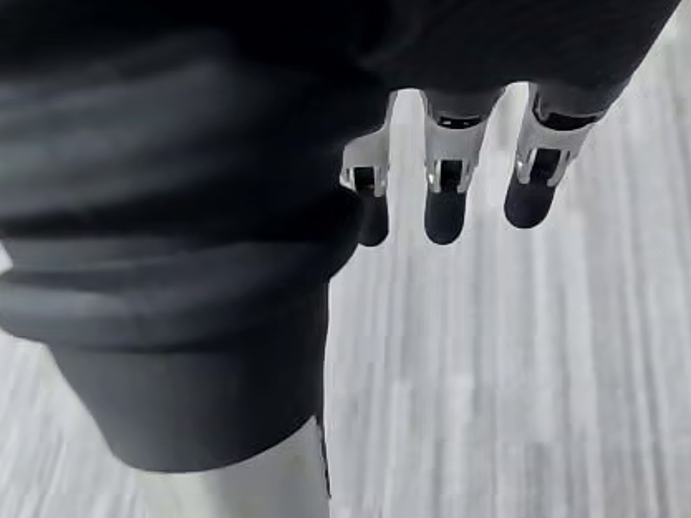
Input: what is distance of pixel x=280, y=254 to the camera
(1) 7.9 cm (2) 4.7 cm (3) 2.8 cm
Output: (2)
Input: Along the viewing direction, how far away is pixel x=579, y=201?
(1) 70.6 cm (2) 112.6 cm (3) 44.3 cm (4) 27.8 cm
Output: (1)
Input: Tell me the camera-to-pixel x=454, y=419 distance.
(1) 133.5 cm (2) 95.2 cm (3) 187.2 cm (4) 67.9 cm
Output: (4)
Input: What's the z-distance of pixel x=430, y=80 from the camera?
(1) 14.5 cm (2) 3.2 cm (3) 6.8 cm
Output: (3)
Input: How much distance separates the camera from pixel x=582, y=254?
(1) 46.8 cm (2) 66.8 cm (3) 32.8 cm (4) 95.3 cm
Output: (2)
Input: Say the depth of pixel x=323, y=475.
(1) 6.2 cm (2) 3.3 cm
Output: (1)
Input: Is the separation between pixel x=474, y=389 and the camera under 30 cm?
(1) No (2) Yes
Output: (1)
